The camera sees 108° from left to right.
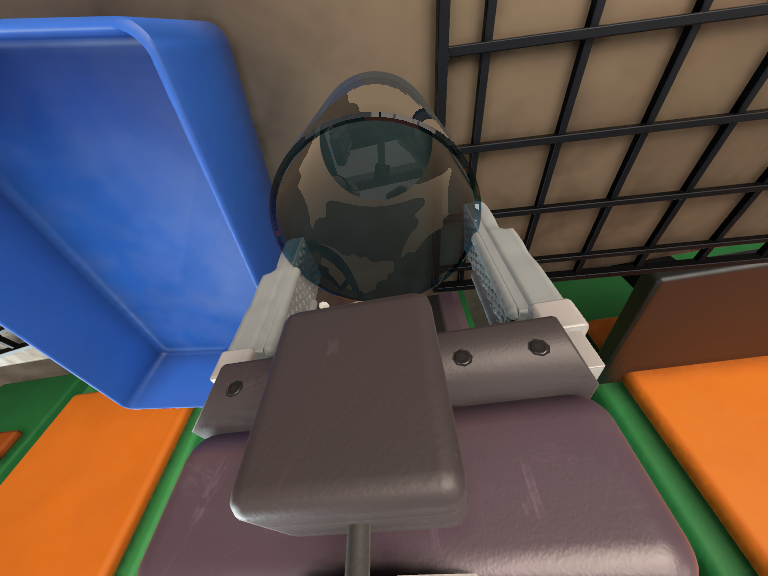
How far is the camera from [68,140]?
0.726ft

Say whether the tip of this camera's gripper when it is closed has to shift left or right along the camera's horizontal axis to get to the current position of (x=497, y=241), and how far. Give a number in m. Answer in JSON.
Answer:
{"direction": "right", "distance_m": 0.045}

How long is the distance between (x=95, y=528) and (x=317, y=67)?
1.354 metres

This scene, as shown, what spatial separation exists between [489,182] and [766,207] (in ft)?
0.962

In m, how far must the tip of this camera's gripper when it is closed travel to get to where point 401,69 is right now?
0.140

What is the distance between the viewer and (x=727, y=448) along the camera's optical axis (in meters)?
0.590

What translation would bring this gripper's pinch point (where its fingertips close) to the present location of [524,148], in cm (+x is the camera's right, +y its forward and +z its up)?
(12.0, 8.3, 9.4)

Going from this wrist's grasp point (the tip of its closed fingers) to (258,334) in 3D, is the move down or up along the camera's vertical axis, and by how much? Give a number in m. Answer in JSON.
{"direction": "down", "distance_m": 0.043}

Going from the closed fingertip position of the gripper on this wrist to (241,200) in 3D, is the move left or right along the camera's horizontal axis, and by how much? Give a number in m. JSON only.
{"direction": "left", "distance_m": 0.100}

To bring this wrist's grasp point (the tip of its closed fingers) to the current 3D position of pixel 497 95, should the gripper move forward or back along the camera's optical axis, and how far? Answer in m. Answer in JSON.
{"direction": "forward", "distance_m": 0.057}

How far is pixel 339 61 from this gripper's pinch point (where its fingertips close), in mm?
144

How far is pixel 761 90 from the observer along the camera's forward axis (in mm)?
215

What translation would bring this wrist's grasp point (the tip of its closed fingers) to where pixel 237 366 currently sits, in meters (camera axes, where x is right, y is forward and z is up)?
(-0.044, -0.075, -0.049)

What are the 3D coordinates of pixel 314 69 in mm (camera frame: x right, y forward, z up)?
(-50, 199, 157)

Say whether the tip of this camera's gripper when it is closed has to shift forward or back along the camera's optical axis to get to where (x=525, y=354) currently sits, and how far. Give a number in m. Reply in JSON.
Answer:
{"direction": "back", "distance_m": 0.091}

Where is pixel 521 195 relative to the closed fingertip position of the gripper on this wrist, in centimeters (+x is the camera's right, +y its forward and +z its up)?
(13.2, 11.2, 6.4)

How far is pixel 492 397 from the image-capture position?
2.34 inches

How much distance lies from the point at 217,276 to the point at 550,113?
0.361 m

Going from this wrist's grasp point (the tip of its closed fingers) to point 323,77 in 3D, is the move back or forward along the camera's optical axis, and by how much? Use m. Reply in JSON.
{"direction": "forward", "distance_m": 0.047}

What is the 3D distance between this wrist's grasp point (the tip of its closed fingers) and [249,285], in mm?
238
